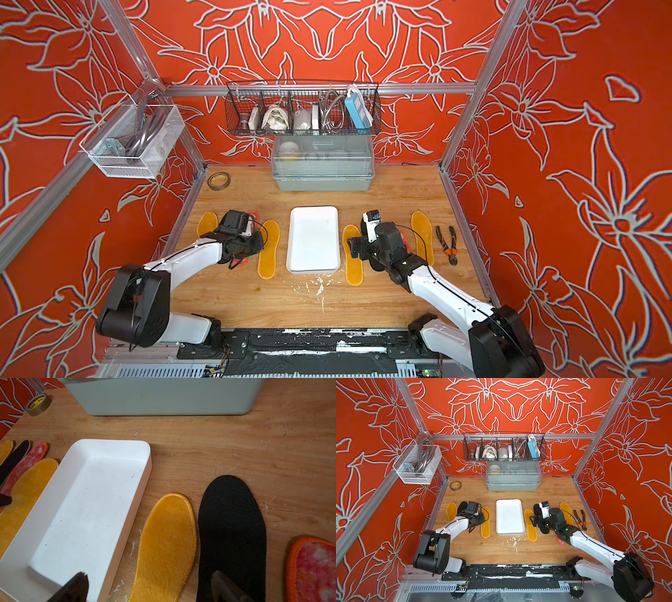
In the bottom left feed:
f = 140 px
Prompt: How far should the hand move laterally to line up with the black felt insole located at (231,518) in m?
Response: Right 0.113 m.

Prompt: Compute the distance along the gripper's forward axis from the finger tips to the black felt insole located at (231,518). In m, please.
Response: 0.100 m.

